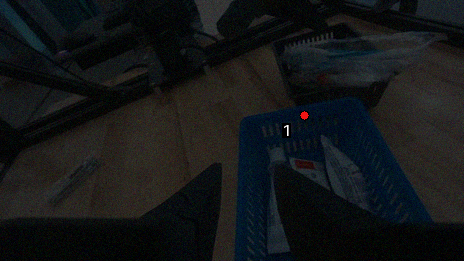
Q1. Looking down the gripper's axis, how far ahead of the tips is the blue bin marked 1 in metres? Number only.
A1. 0.126

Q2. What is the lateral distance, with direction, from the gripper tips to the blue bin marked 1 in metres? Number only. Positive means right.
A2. 0.062

